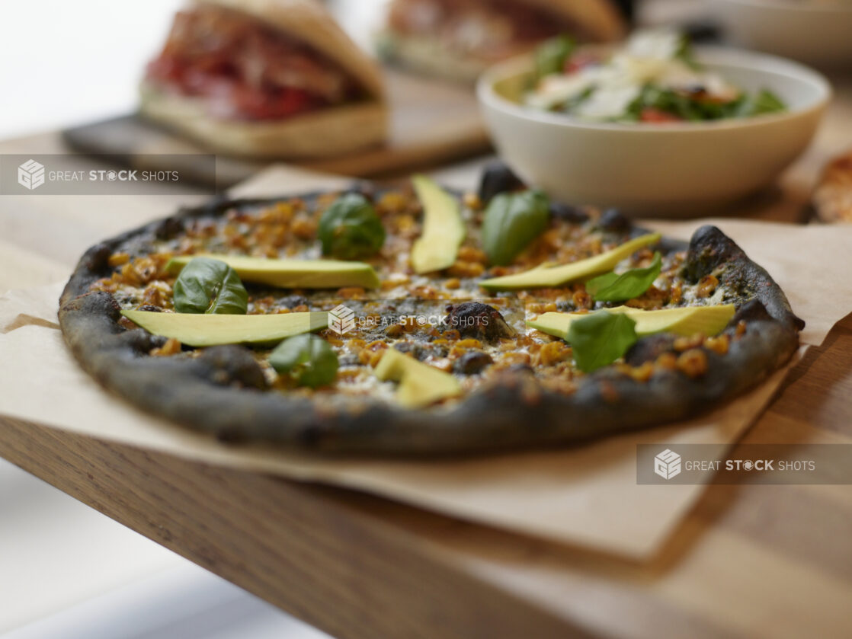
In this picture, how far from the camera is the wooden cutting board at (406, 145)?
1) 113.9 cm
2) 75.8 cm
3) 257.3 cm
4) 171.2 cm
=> 2
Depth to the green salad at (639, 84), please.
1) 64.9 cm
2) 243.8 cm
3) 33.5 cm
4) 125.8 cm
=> 1
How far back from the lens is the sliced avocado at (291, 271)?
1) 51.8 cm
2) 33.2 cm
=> 1
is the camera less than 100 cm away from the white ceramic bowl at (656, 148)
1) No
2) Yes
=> 2
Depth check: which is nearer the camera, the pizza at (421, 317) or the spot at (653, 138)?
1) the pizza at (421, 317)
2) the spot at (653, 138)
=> 1
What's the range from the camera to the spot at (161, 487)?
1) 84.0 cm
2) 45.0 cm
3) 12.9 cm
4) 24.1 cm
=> 2
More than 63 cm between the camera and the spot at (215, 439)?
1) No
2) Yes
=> 1
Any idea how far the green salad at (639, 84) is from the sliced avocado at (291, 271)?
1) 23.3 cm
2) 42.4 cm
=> 1
